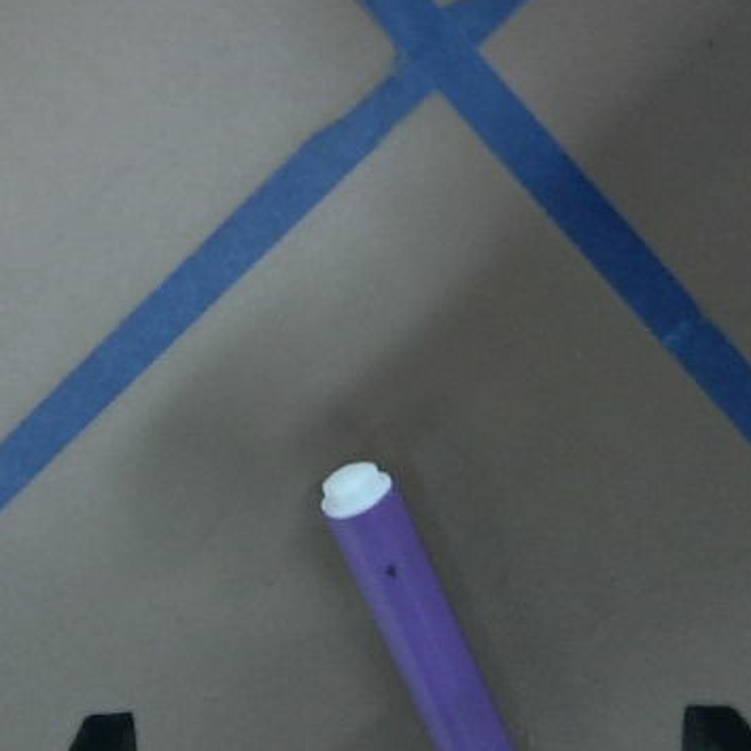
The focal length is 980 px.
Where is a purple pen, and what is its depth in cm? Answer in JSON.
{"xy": [361, 503], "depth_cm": 19.2}
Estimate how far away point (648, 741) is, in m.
0.218
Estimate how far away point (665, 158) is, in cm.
18.3
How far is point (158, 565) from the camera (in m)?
0.212
